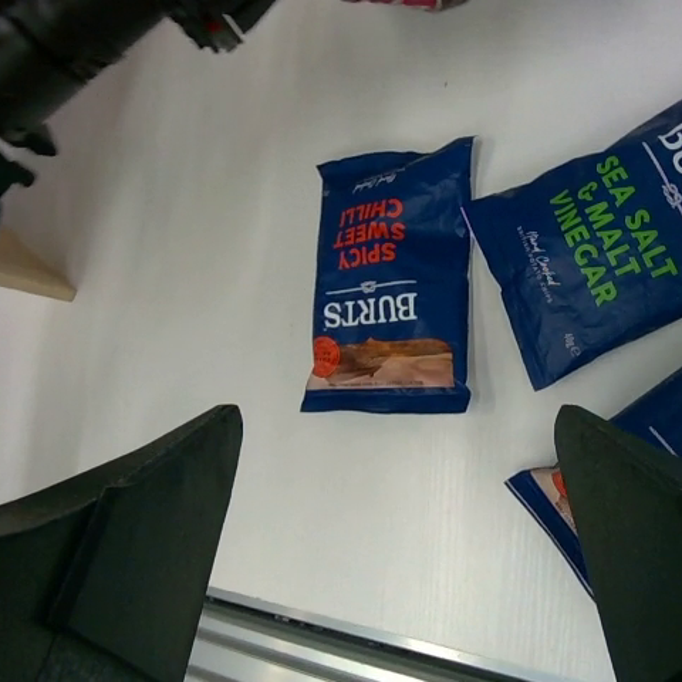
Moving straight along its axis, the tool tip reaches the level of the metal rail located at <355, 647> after 8 mm.
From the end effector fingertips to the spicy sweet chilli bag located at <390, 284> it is 243 mm.
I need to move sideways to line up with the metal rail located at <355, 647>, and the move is 31 mm left.
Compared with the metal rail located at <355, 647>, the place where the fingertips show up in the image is higher.
